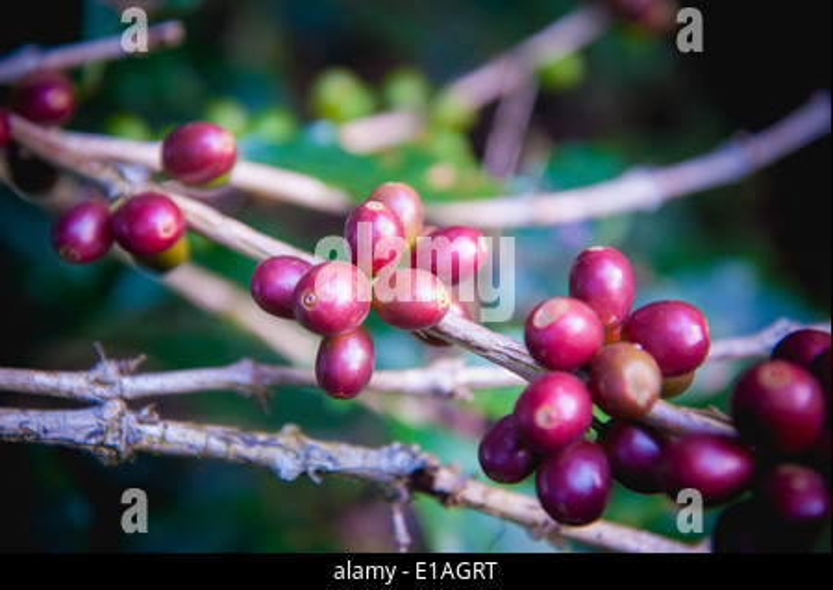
Prompt: How far back from the lens is the cluster of coffee cherries at <372, 283>?
A) 3.9 inches B) 5.8 inches
Response: B) 5.8 inches

Prompt: Hey, how wide's the coffee cherry at <708, 468>?
Response: 0.6 inches

Prompt: narrower than 0.7 inches, the cluster of coffee cherries at <372, 283>?
A) Yes B) No
Response: B) No

Prompt: What is the distance between the camera and the coffee cherry at <708, 468>?
A) 4.8 inches B) 7.0 inches
Response: A) 4.8 inches

